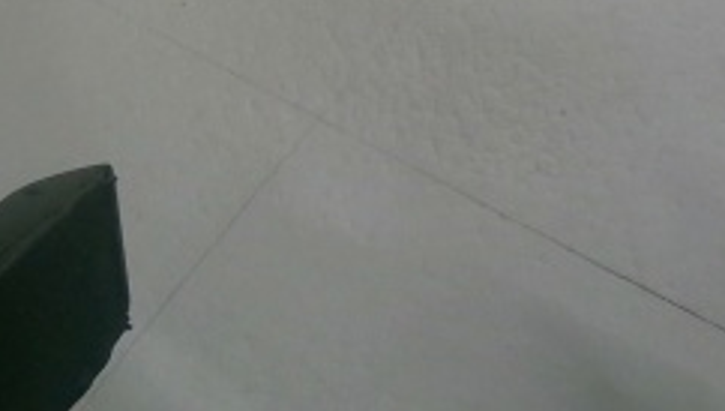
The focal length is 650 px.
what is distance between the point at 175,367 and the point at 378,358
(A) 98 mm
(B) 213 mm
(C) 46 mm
(C)
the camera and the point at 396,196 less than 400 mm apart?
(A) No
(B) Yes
(B)
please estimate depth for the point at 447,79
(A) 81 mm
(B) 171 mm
(B)
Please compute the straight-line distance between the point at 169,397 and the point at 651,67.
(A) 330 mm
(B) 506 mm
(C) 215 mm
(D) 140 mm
(D)
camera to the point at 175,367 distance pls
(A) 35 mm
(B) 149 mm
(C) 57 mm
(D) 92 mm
(B)
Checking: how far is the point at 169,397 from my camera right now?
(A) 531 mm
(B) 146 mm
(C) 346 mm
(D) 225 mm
(B)
